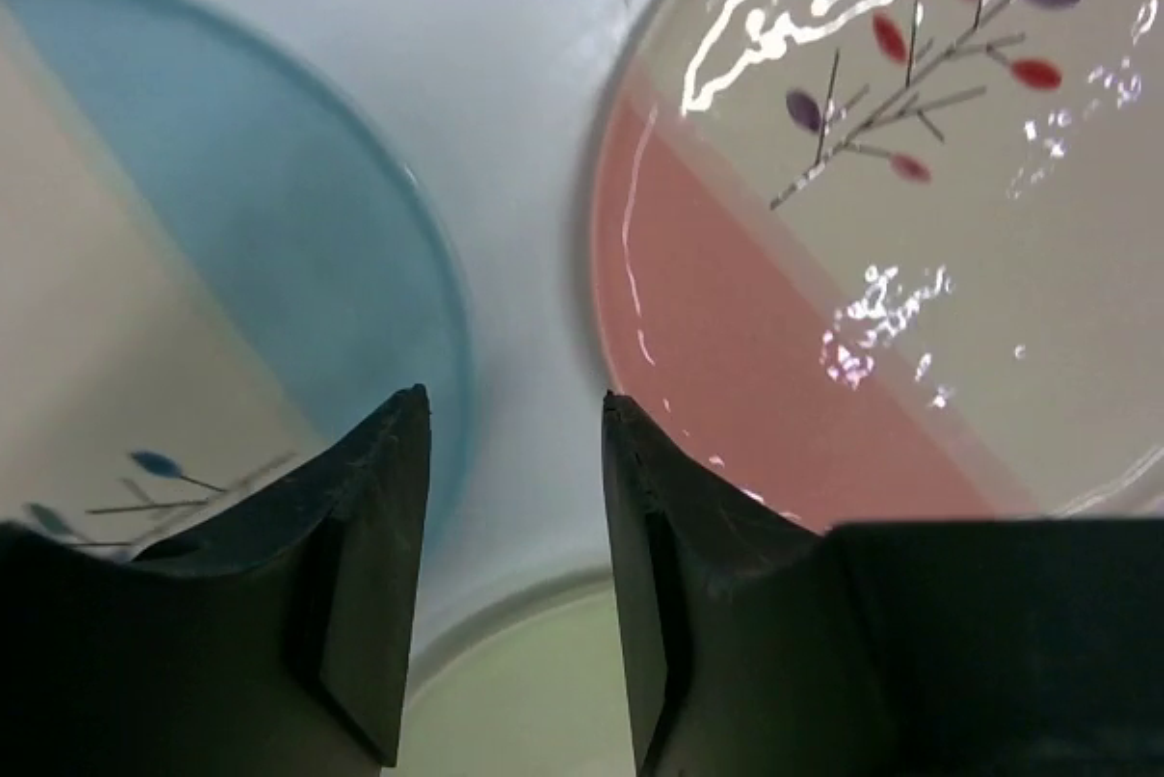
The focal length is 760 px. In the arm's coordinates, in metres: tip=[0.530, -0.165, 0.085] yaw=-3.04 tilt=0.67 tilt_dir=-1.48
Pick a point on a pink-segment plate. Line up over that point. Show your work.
Pink-segment plate: at (879, 236)
Where the gripper would land: (527, 336)
Error right in the image ~ 0.098 m
Error up in the image ~ 0.027 m
Image right, in the arm's axes = (cos(yaw), sin(yaw)) = (cos(-3.04), sin(-3.04)) = (-0.995, -0.101)
Image up, in the arm's axes = (-sin(yaw), cos(yaw)) = (0.101, -0.995)
Move = error right * image right + error up * image up = 0.098 * (-0.995, -0.101) + 0.027 * (0.101, -0.995) = (-0.095, -0.037) m
New position = tip + move = (0.530, -0.165) + (-0.095, -0.037) = (0.435, -0.202) m
Length of the move = sqrt((-0.095)**2 + (-0.037)**2) = 0.102 m
Lined up to begin with (within 0.02 m)? 0.102 >= 0.02, so no
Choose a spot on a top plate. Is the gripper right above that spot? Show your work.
Top plate: at (193, 270)
Where the gripper would land: (527, 336)
Error right in the image ~ -0.090 m
Error up in the image ~ 0.019 m
Image right, in the arm's axes = (cos(yaw), sin(yaw)) = (cos(-3.04), sin(-3.04)) = (-0.995, -0.101)
Image up, in the arm's axes = (-sin(yaw), cos(yaw)) = (0.101, -0.995)
Move = error right * image right + error up * image up = -0.090 * (-0.995, -0.101) + 0.019 * (0.101, -0.995) = (0.091, -0.010) m
New position = tip + move = (0.530, -0.165) + (0.091, -0.010) = (0.621, -0.175) m
Length of the move = sqrt(0.091**2 + (-0.010)**2) = 0.092 m
Lined up (within 0.02 m)? 0.092 >= 0.02, so no
